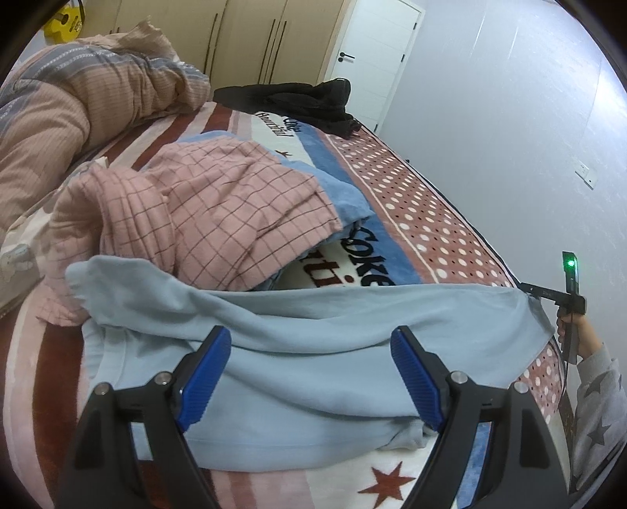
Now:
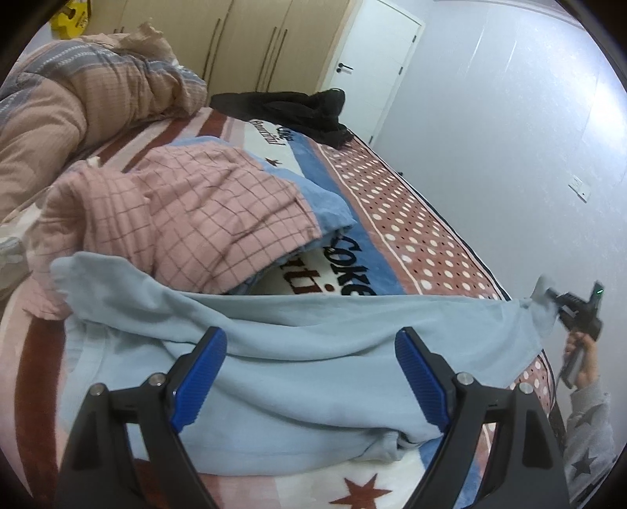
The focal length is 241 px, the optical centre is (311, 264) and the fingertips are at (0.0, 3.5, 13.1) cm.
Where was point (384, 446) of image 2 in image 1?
[410, 434]
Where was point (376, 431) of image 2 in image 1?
[402, 420]
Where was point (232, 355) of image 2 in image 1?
[259, 351]
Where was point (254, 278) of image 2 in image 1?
[278, 273]
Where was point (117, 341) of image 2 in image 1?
[140, 344]
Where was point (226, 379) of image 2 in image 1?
[254, 375]
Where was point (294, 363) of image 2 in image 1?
[320, 356]
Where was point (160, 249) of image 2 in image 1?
[181, 248]
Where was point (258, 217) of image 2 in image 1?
[282, 211]
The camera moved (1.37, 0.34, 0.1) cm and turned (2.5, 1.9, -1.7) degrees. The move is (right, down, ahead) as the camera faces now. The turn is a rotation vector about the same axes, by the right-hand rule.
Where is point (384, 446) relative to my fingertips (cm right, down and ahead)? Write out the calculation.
Match in image 1: (410, 434)
Lens distortion: too large to triangulate
Depth by eye ≈ 14.3 cm
Right of the camera ≈ 5.7 cm
Down from the camera ≈ 14.4 cm
From the fingertips = (right, down, depth) - fingertips = (5.7, 14.4, 14.3) - (0.0, 3.5, 13.1) = (5.7, 10.9, 1.2) cm
Between the fingers? no
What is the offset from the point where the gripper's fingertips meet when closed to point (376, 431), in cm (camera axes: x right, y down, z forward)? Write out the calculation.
Match in image 1: (402, 420)
Lens distortion: too large to triangulate
Depth by eye ≈ 15.7 cm
Right of the camera ≈ 5.3 cm
Down from the camera ≈ 13.7 cm
From the fingertips = (right, down, depth) - fingertips = (5.3, 13.7, 15.7) - (0.0, 3.5, 13.1) = (5.3, 10.2, 2.6) cm
Between the fingers? no
